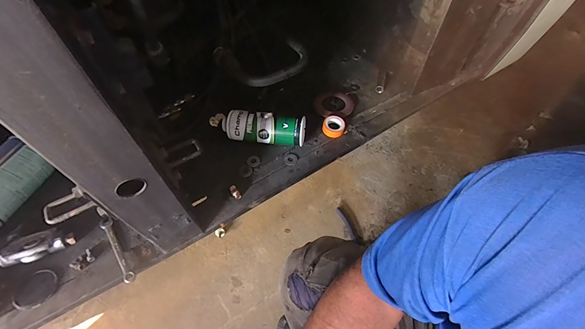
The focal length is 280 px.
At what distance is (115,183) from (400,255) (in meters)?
0.31

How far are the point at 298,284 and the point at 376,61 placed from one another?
0.60 meters

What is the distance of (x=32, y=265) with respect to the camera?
46.1cm

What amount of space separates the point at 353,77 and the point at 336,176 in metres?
0.38

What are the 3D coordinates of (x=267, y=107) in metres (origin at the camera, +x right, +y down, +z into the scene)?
(-0.061, -0.142, 0.695)

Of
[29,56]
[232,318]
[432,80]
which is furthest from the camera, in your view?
[232,318]

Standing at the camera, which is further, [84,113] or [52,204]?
[52,204]

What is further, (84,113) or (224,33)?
(224,33)

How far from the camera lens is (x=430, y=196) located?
966 mm

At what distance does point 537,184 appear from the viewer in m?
0.17

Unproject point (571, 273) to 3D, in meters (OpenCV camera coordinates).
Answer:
(0.149, 0.058, 0.150)

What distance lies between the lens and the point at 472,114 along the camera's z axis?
1104 mm

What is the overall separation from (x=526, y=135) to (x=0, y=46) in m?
1.40

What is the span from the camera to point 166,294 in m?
0.80

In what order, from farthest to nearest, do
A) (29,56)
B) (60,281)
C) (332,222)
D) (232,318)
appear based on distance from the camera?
(332,222) → (232,318) → (60,281) → (29,56)

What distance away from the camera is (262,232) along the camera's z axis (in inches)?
35.61

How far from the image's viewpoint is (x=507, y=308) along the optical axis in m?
0.18

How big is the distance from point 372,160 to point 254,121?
2.023 feet

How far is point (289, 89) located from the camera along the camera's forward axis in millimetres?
687

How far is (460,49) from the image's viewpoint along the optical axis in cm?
66.1

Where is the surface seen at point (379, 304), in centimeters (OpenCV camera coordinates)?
(10.0, 16.1, 32.7)

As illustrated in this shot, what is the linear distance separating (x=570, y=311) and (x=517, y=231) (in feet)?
0.15

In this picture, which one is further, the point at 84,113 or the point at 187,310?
the point at 187,310
